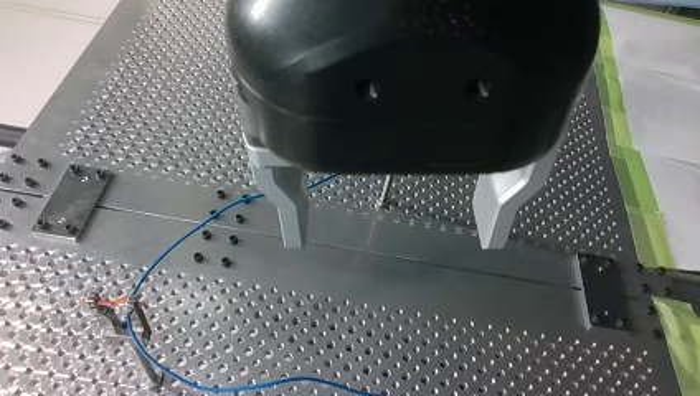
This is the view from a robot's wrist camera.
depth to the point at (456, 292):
575 millimetres
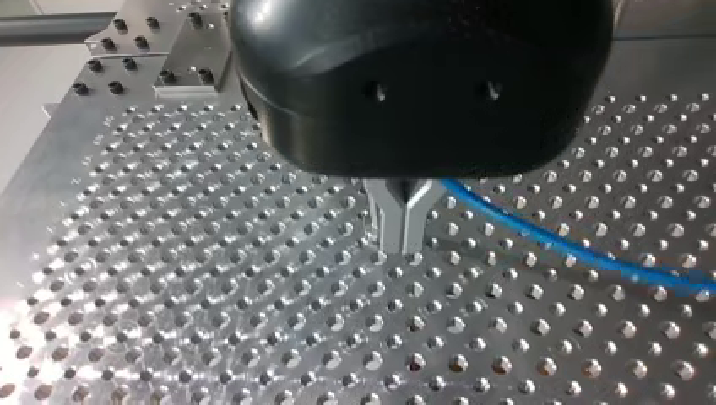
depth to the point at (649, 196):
294 millimetres
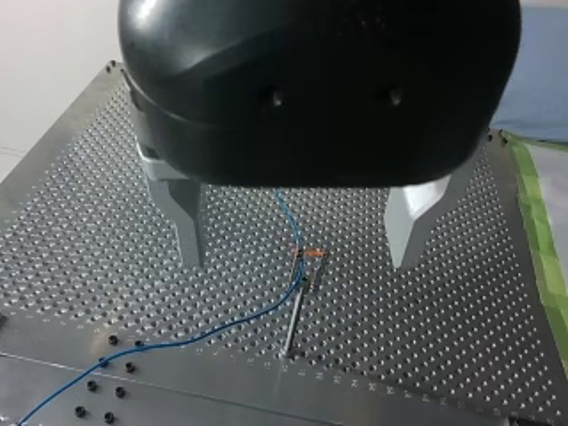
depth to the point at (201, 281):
691 millimetres
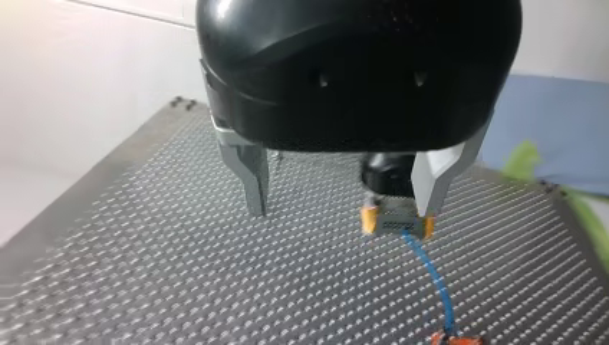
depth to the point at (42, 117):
1551 millimetres
